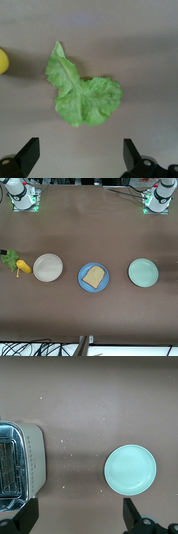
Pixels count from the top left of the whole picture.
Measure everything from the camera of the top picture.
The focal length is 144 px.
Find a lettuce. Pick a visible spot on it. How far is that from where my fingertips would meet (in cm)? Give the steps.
Where the fingertips would meet: pixel (82, 141), depth ≈ 16.4 cm
Lettuce: pixel (84, 100), depth ≈ 26.5 cm
Forward = object depth - fingertip depth = 26.5 - 16.4 = 10.1 cm
Right of the fingertips ≈ -0.4 cm
Down from the fingertips ≈ -3.9 cm
Straight-line distance = sqrt(forward^2 + right^2 + down^2) = sqrt(10.1^2 + (-0.4)^2 + (-3.9)^2) = 10.8 cm
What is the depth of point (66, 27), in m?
0.218
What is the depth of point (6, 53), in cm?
23.1
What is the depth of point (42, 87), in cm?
25.9
